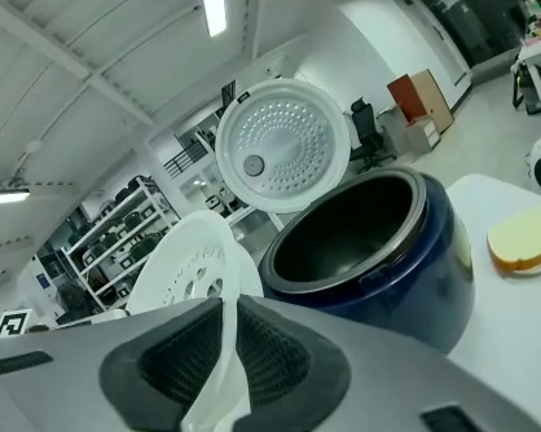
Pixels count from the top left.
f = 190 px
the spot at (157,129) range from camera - 263 cm
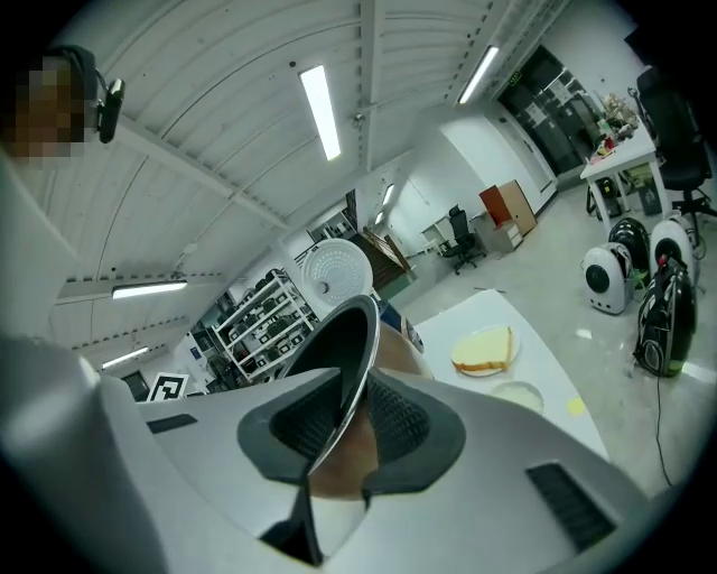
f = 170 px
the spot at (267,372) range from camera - 315 cm
